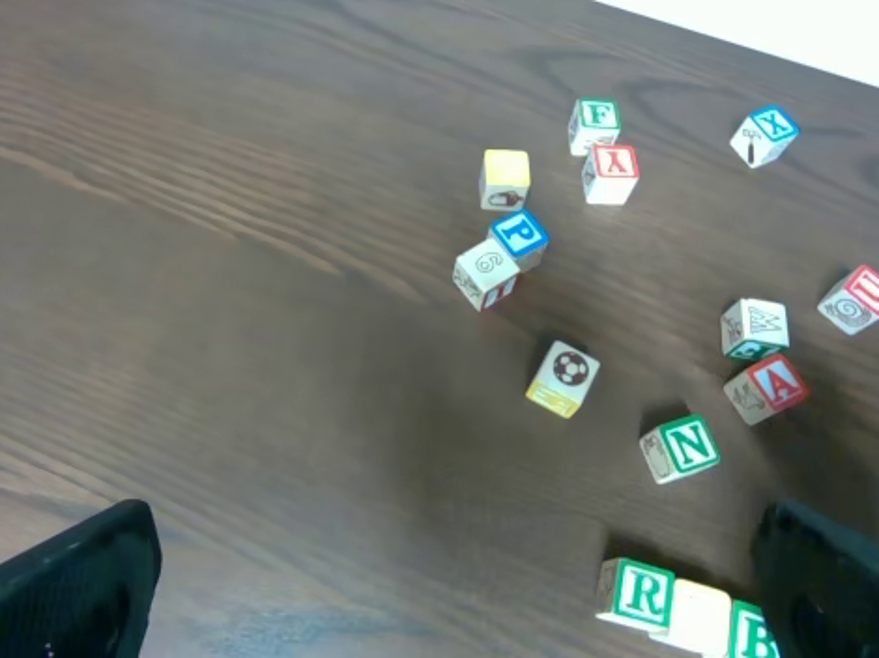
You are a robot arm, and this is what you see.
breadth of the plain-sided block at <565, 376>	3.0 centimetres
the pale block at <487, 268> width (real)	3.9 centimetres
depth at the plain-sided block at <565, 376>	35.4 centimetres
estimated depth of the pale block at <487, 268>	38.1 centimetres
